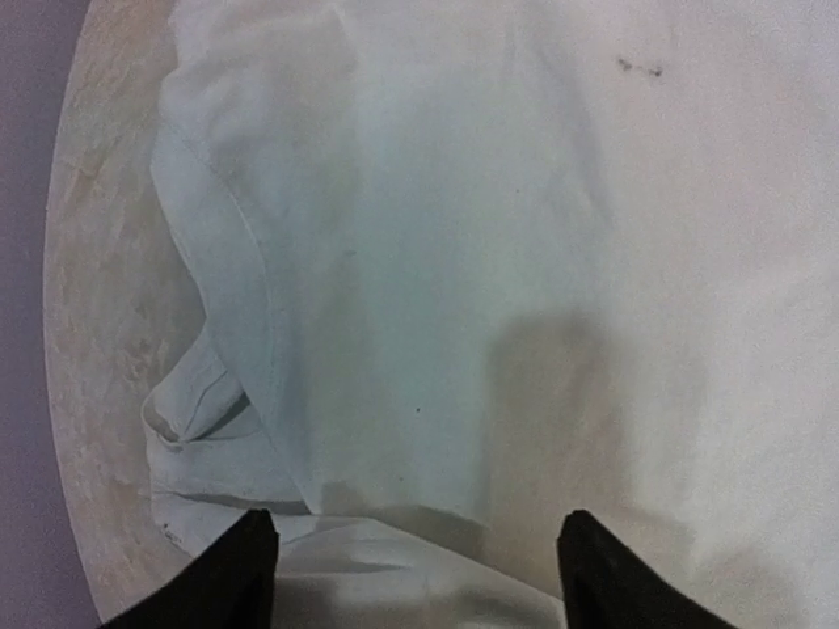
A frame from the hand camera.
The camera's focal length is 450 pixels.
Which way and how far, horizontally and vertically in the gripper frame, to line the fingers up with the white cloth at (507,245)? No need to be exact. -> Move 0.03 metres to the right and 0.05 metres up.
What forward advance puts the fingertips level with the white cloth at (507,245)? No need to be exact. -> I'd say 0.07 metres.
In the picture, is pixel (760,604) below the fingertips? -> Yes.
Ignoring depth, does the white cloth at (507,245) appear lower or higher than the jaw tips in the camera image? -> The white cloth at (507,245) is higher in the camera image.
